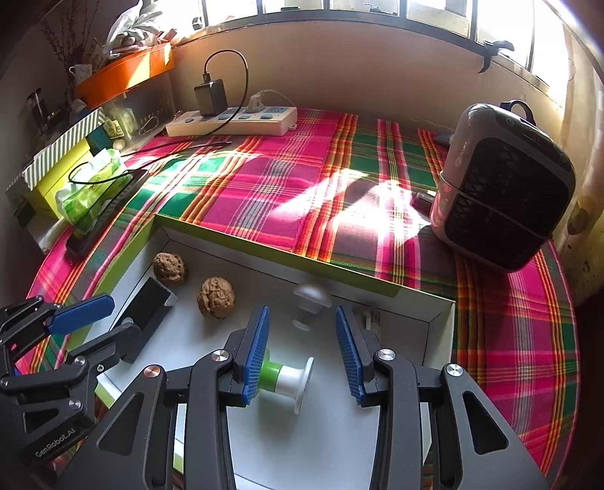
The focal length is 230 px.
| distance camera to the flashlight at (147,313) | 135 millimetres |
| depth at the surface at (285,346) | 142 millimetres |
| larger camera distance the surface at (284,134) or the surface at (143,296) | the surface at (284,134) |
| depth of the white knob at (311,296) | 137 millimetres |
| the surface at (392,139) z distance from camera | 315 millimetres |
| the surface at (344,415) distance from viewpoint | 113 millimetres |
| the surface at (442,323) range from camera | 121 millimetres |
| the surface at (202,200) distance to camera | 233 millimetres |
